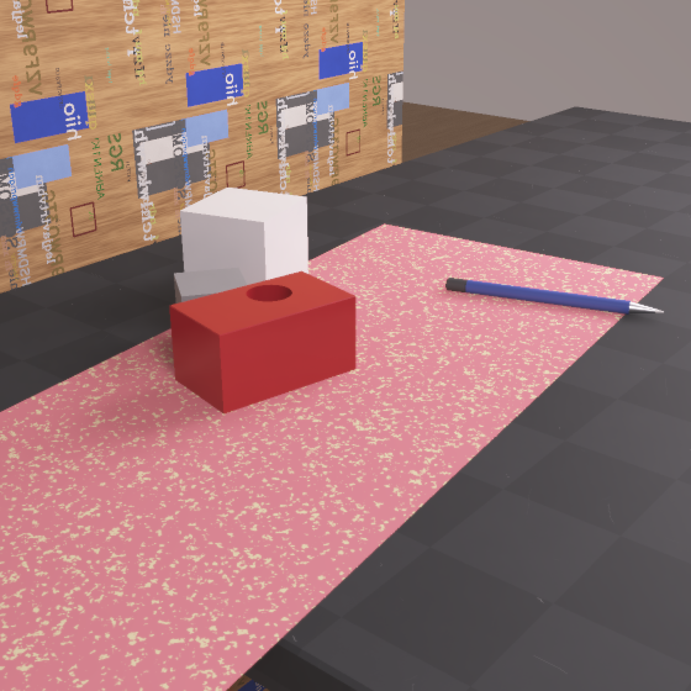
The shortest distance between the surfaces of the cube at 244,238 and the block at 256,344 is 2.0 inches.
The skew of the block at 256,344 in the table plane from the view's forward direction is 52°.
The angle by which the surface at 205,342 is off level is 90°.
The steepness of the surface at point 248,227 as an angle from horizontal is 89°.
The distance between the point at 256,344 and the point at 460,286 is 8.1 inches.
